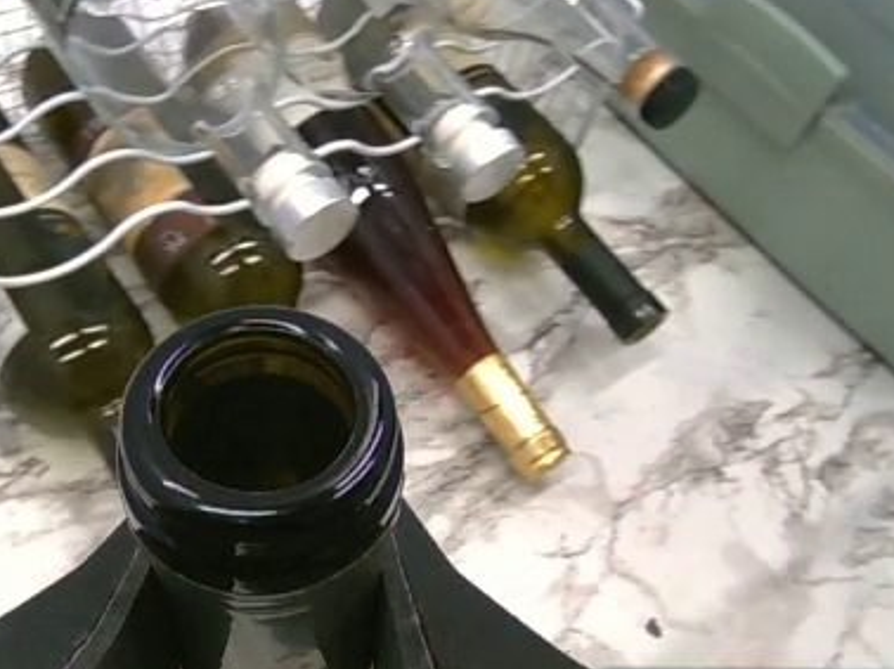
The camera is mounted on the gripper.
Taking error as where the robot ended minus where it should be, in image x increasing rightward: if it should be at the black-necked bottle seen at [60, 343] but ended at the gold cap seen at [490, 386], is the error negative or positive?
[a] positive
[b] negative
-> a
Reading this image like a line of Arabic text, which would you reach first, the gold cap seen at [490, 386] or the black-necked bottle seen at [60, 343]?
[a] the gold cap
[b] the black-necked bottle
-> a
